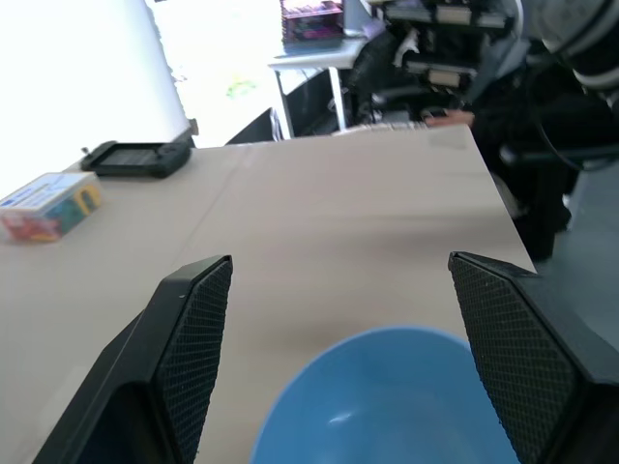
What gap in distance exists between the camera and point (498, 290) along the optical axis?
3.10 inches

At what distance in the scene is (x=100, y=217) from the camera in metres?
0.588

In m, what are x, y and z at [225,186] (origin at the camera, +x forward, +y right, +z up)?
(0.611, -0.136, 0.074)

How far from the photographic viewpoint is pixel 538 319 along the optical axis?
0.217 ft

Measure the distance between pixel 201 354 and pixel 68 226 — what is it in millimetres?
609

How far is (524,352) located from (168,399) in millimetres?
62

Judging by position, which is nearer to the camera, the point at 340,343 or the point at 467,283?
the point at 467,283

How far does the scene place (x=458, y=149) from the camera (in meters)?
0.608

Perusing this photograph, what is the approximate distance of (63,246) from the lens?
1.750 ft

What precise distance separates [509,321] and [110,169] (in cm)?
76.3

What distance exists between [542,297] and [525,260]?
0.324 metres

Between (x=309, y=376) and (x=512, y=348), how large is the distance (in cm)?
17.4

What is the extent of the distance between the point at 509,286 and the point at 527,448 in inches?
1.15

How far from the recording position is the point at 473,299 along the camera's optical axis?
0.300ft

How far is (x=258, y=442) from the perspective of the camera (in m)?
0.190

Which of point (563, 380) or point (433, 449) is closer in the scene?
point (563, 380)

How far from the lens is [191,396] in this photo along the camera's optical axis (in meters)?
0.069

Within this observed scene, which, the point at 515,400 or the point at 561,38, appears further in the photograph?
the point at 561,38

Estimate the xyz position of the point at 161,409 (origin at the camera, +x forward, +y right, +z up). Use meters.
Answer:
(0.060, -0.024, -0.028)

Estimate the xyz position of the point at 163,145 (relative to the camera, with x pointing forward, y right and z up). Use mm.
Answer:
(725, -281, 166)

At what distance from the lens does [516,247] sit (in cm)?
37.2

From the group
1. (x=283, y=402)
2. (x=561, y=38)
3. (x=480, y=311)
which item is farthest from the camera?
(x=561, y=38)

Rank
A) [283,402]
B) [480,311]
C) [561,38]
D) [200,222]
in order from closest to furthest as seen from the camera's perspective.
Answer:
[480,311]
[283,402]
[561,38]
[200,222]
